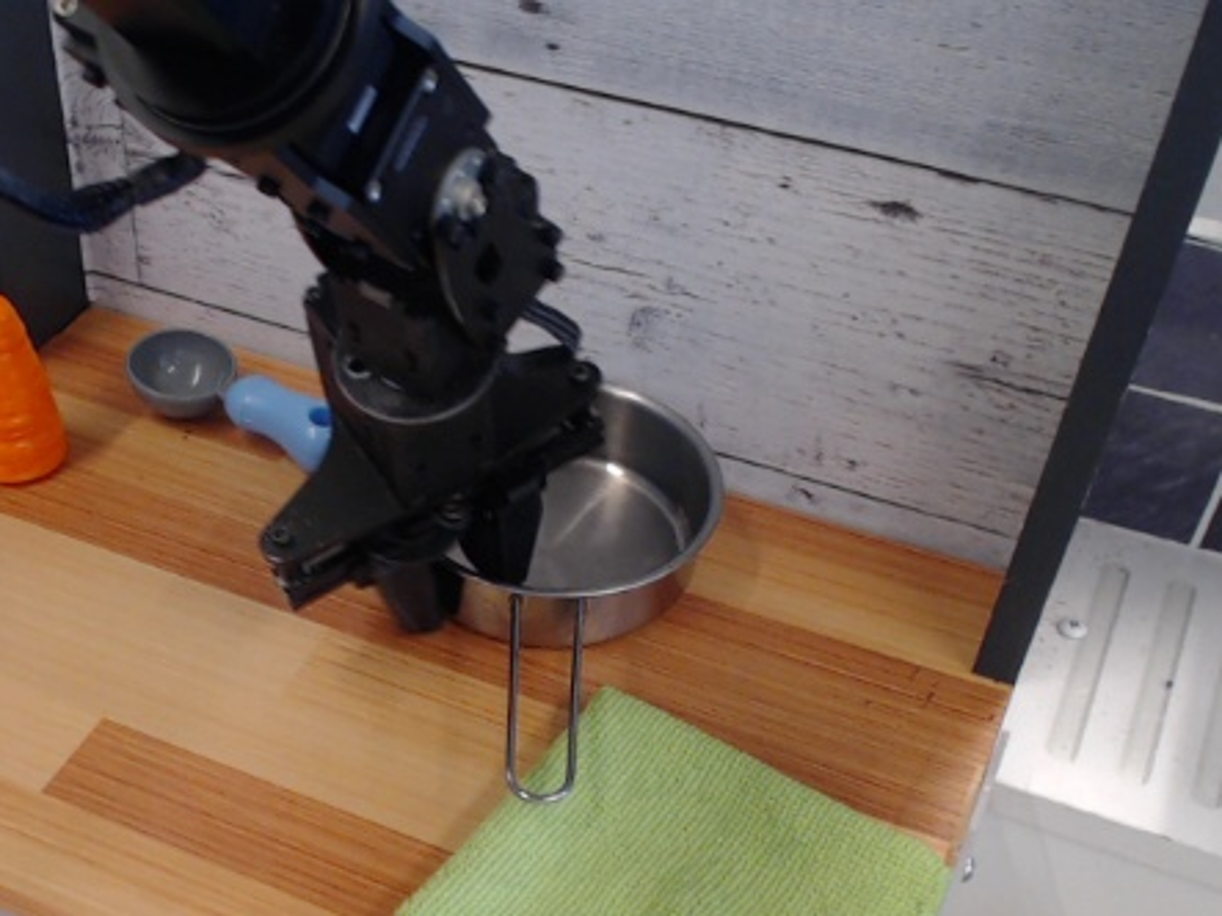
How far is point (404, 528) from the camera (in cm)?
45.6
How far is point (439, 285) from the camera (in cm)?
37.0
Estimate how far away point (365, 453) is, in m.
0.45
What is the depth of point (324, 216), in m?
0.32
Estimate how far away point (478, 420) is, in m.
0.42
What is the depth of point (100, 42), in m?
0.27
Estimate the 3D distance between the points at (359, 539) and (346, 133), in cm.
15.7
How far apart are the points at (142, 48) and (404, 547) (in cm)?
20.4
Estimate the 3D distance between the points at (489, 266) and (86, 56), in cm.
11.4
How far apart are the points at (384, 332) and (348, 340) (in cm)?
1.5
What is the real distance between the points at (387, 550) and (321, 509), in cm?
2.2
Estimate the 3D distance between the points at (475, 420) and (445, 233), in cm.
8.8
